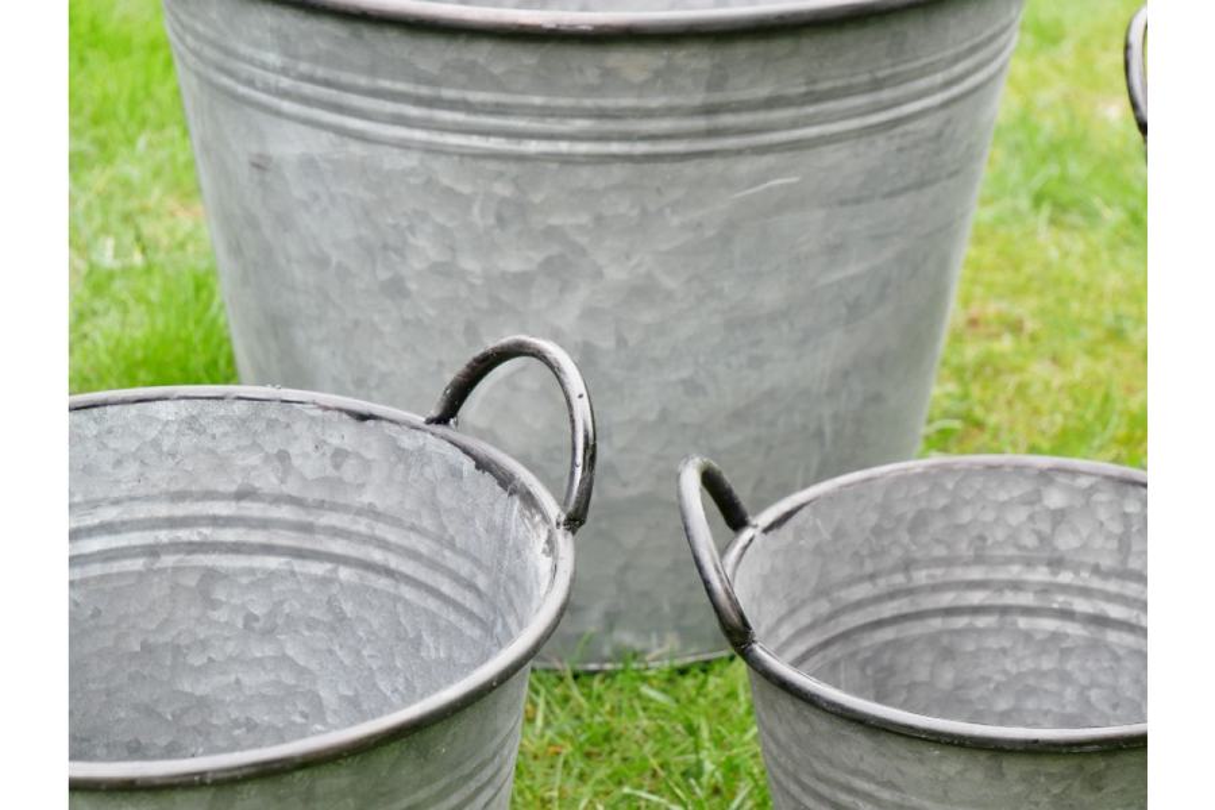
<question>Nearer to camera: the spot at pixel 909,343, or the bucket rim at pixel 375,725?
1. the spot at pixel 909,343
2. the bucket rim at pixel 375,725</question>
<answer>2</answer>
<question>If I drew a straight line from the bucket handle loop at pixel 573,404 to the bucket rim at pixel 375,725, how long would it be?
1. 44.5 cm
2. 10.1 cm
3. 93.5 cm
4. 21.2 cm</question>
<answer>4</answer>
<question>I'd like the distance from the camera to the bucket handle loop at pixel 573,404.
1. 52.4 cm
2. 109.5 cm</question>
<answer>2</answer>
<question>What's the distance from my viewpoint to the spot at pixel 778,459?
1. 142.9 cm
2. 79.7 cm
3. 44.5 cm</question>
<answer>1</answer>
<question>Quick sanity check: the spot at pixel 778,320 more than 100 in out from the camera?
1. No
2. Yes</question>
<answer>1</answer>
